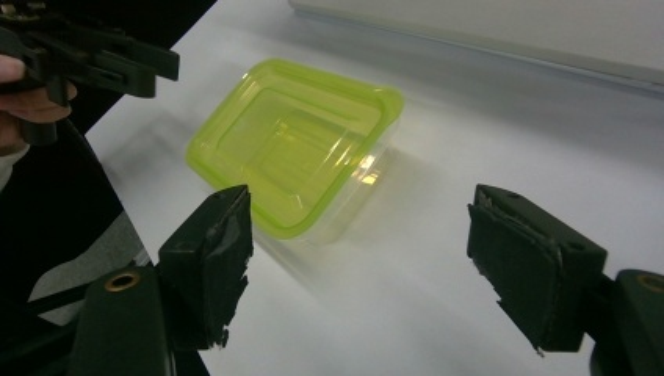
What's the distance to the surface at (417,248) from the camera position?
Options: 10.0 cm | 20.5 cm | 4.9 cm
20.5 cm
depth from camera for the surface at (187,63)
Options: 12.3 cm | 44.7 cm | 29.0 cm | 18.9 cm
44.7 cm
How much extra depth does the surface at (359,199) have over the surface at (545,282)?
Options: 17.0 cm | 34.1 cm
17.0 cm
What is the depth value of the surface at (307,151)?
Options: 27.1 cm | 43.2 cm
27.1 cm
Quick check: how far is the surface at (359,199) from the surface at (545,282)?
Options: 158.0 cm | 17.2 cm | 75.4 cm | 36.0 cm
17.2 cm
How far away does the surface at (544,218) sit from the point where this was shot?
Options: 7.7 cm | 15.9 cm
7.7 cm
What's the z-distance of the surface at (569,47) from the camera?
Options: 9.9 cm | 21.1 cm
21.1 cm
